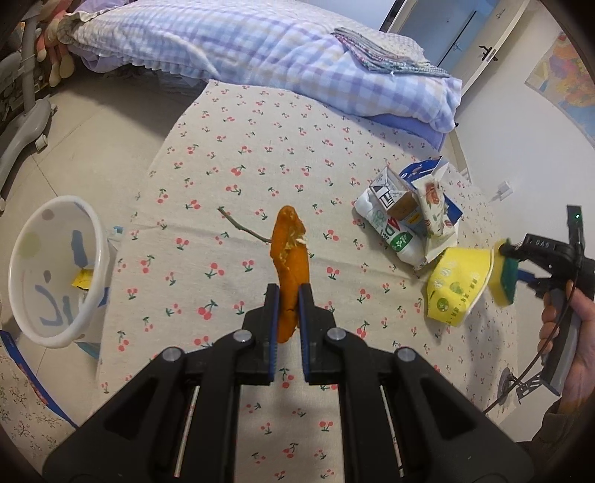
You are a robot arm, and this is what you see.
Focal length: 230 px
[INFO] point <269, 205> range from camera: 0.244 m.
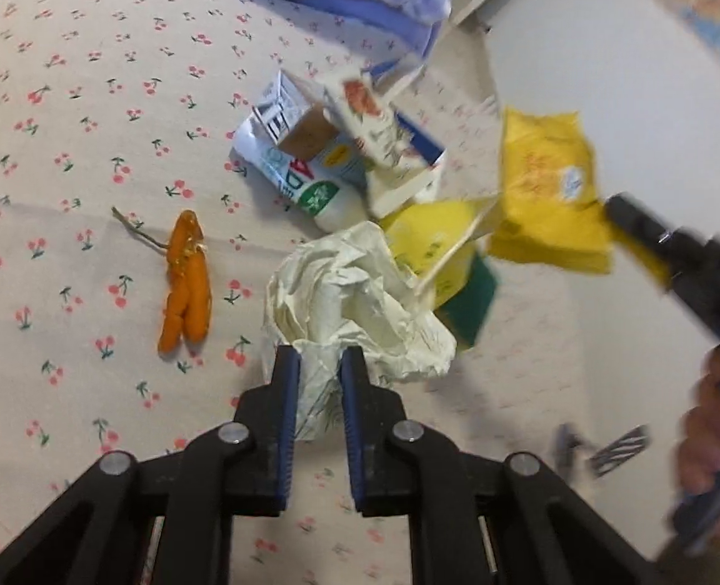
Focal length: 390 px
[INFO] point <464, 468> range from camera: 0.072 m.
